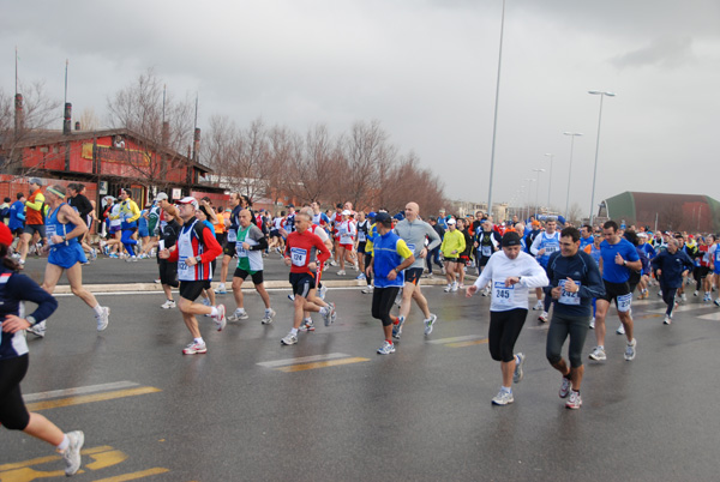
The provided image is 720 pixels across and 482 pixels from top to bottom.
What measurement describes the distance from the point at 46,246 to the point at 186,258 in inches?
98.0

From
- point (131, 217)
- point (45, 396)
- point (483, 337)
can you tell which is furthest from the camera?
point (131, 217)

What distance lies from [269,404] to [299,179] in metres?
44.3

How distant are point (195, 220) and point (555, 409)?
15.0 ft

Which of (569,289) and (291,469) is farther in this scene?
(569,289)

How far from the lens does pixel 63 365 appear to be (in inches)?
293

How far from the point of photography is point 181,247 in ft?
27.2

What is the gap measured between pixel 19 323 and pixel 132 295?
8.93 m

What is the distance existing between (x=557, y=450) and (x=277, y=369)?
10.9 ft

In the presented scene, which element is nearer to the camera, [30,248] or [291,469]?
[291,469]

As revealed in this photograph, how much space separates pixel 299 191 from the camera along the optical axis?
50656 mm

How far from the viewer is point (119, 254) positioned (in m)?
20.1

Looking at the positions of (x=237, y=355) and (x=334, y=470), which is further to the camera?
(x=237, y=355)

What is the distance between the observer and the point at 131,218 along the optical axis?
1880 centimetres

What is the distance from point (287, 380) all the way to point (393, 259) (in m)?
2.56

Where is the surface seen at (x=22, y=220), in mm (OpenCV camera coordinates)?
(-9314, -579, 19156)

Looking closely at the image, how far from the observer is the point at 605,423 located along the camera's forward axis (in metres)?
6.41

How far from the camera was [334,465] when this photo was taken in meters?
4.90

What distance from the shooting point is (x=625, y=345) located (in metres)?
10.8

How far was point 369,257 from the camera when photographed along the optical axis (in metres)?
15.7

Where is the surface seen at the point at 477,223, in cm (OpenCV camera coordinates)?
(347, -52, 2059)

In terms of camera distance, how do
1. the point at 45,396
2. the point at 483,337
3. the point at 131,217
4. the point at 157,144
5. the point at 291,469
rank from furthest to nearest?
the point at 157,144 → the point at 131,217 → the point at 483,337 → the point at 45,396 → the point at 291,469

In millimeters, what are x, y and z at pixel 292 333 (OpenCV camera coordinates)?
(-905, 1241, 9273)
